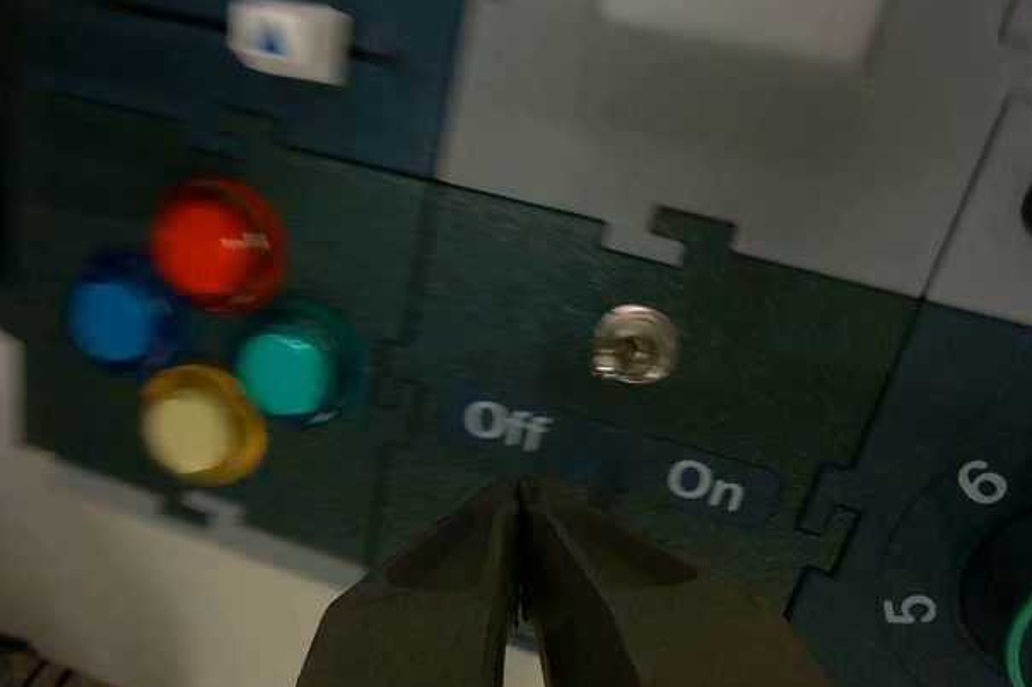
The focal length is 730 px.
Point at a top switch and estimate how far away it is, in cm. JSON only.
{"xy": [289, 36], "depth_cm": 14.9}
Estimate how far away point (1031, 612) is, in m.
0.131
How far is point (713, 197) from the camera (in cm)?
14.4
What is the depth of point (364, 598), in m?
0.086
